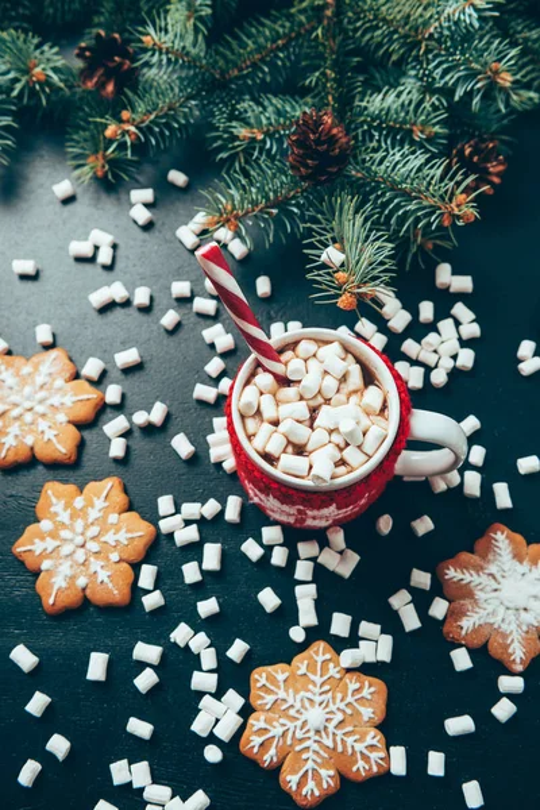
depth at the red and white striped straw - 26 inches.
the red ceramic mug rim width across - 3 inches.
the red mug real width - 4 inches.
the red mug z distance from camera - 26 inches.
the iced snowflake cookie located at (x=316, y=724) width, estimated - 3 inches.
lens-to-red ceramic mug rim distance - 27 inches.
the iced snowflake cookie located at (x=316, y=724) camera depth - 28 inches.
